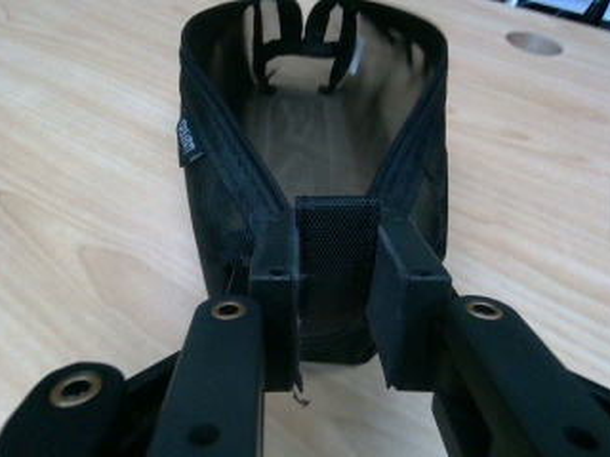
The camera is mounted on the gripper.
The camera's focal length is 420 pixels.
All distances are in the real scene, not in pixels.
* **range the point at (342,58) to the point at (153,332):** 193 millimetres
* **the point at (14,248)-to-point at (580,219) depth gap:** 50 millimetres
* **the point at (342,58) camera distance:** 255 millimetres
